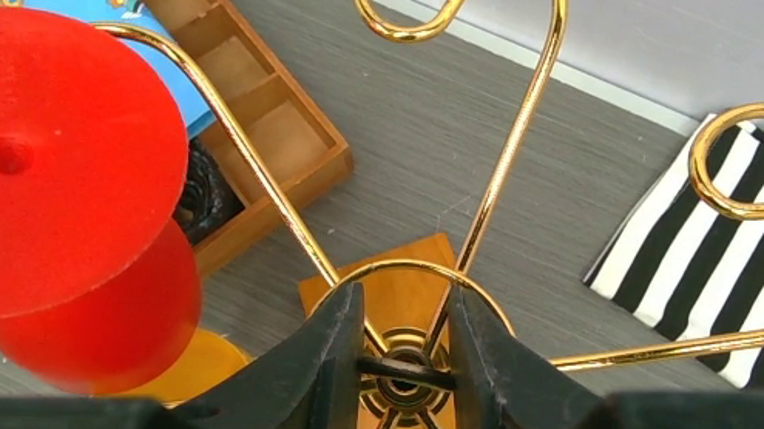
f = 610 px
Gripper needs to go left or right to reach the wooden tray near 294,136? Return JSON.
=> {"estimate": "left"}
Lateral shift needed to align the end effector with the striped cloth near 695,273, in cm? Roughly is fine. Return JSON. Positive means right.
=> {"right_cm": 22}
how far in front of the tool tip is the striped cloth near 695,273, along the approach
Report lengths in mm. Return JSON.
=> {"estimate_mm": 194}
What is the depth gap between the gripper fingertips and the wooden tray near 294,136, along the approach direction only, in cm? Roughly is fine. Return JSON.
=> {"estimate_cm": 30}
